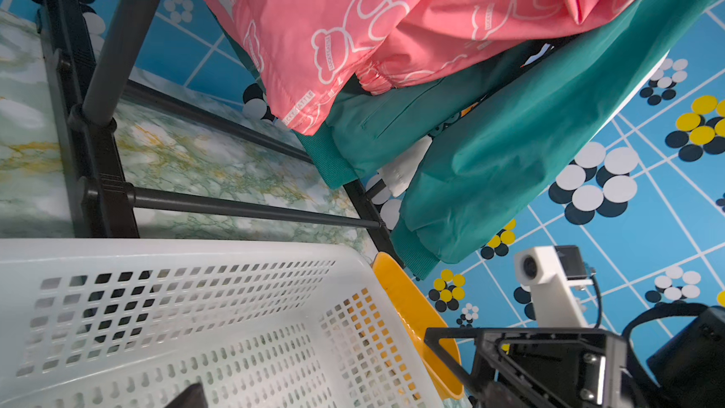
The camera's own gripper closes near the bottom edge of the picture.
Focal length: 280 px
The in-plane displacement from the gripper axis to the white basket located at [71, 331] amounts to 6.3 inches left and 1.4 inches down.
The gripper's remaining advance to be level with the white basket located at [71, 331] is 2.5 inches.
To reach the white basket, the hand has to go left.
